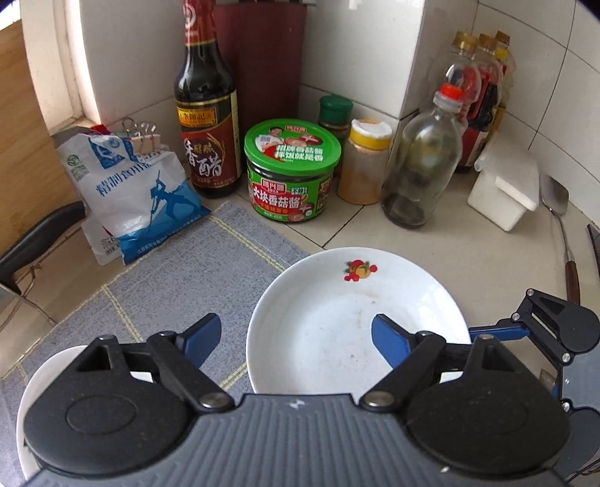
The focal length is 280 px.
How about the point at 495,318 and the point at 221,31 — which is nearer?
the point at 221,31

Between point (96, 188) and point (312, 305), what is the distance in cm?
24.4

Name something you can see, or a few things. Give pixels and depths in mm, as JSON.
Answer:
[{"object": "vinegar bottle", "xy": [206, 124], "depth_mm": 253}, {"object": "plate", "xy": [356, 318], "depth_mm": 235}]

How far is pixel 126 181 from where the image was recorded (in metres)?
0.241

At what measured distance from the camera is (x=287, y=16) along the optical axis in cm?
22.9

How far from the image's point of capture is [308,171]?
254 mm

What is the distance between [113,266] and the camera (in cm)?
25.9

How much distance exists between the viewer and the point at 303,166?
255 mm

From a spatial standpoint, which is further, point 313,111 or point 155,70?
point 313,111

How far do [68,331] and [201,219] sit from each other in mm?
195

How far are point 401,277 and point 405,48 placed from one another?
0.805ft

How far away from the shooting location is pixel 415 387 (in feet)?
0.212

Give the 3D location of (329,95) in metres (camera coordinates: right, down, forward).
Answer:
(0.043, -0.204, 0.327)

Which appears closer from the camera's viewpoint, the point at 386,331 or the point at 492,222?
the point at 386,331

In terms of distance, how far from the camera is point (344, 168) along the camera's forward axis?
1.051 feet

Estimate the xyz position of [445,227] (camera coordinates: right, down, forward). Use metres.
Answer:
(0.196, -0.031, 0.331)

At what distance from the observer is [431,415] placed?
0.049m

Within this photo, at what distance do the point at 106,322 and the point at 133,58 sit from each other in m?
0.294
